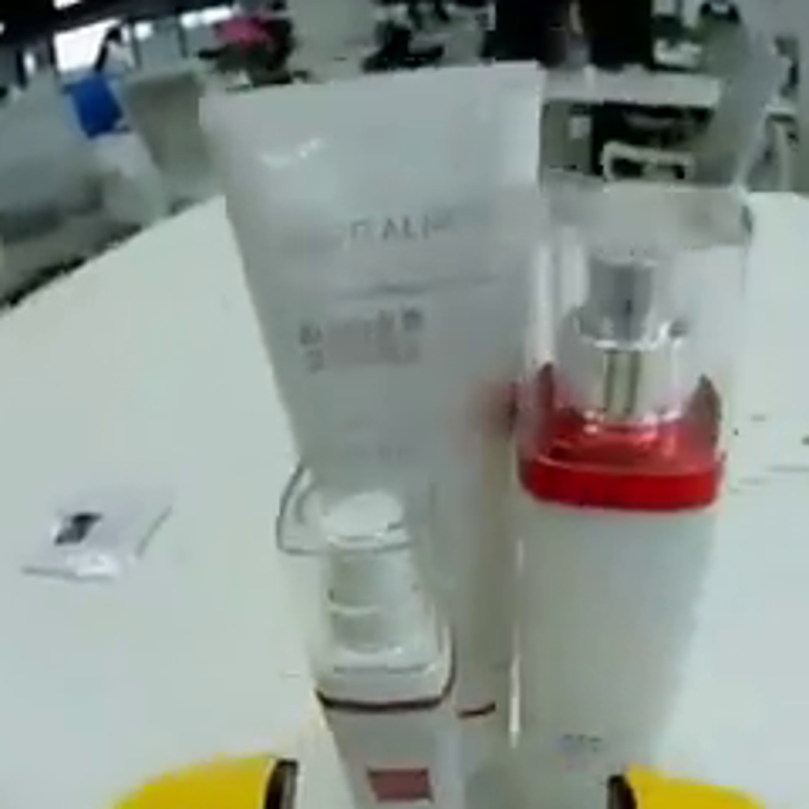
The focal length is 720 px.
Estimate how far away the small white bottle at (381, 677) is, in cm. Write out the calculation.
Physical size ≈ 2.6 cm
Opposite edges: (318, 687), (452, 667)
Apparent size = √((452 - 318)² + (687 - 667)²) = 135 px
Depth = focal length × physical size / apparent size = 720 × 2.6 / 135 = 13.9 cm
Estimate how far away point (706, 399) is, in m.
0.118
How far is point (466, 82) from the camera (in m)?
0.107
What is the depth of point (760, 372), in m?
0.397
